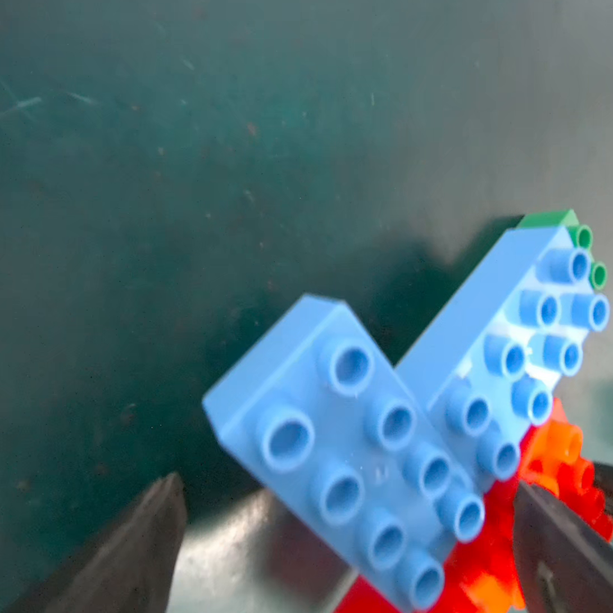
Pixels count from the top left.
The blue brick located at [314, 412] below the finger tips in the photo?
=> No.
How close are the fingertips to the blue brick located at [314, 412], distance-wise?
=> About 0.037 m.
